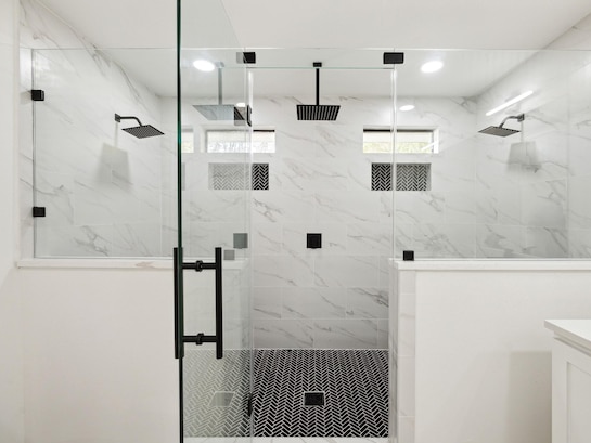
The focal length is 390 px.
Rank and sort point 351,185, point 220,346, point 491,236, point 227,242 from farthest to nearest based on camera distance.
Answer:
point 351,185 > point 491,236 > point 227,242 > point 220,346

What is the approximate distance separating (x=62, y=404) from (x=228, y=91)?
165cm

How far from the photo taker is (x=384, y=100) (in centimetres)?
244

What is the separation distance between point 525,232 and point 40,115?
2.43 m

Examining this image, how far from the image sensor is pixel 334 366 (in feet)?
9.82

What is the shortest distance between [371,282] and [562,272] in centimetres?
160

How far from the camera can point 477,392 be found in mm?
1828

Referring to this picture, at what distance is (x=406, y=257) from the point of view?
186 cm

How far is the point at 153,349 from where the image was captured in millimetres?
1838

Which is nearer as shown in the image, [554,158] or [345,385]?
[554,158]

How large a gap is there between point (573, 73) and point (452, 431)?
6.09 ft

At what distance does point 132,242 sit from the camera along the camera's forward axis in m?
1.97

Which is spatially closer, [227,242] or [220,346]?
[220,346]

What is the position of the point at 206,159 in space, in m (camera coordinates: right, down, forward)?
(-0.28, -0.20, 1.25)

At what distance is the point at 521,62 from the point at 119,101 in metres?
2.01

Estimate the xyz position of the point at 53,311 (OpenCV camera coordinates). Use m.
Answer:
(-1.14, 0.42, 1.86)

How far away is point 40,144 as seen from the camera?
192 centimetres

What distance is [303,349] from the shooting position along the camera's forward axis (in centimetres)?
330

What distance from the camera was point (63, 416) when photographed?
6.16ft

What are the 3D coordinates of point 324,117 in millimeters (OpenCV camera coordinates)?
(209, -733, 2711)

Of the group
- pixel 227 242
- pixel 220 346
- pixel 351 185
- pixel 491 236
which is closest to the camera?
pixel 220 346

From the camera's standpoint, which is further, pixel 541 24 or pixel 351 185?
pixel 351 185

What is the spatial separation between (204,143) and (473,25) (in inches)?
68.1
